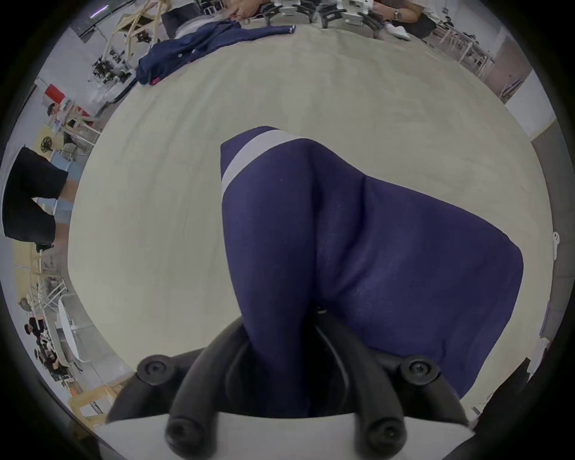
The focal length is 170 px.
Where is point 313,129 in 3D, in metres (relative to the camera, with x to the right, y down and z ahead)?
(0.026, -0.100, 0.148)

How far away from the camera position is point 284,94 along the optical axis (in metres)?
0.16

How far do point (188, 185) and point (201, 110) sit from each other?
10.8 centimetres

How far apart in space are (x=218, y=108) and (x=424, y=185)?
24.8cm

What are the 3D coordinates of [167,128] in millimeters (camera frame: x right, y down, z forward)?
(-163, -139, 166)

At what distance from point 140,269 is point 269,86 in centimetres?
27.1

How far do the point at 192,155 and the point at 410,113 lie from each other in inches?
10.73

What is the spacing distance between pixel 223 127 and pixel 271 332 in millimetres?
192

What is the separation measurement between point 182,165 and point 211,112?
0.08 metres

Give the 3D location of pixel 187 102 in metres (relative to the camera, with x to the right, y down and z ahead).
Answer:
(-0.145, -0.185, 0.171)

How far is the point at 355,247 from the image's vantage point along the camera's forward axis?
0.09 m

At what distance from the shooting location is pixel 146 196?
0.504ft

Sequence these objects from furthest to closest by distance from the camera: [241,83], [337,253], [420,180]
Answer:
[241,83]
[420,180]
[337,253]

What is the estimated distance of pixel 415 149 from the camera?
0.14 metres

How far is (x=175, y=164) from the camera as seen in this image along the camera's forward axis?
0.507 ft

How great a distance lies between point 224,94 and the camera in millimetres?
166

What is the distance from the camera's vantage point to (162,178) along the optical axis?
0.15 m

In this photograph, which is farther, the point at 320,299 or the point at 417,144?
the point at 417,144

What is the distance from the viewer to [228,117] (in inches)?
6.22

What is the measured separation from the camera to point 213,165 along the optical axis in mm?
152

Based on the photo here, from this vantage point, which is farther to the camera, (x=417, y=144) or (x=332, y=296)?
(x=417, y=144)

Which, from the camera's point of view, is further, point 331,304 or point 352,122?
point 352,122

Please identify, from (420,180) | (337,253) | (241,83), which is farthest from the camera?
(241,83)
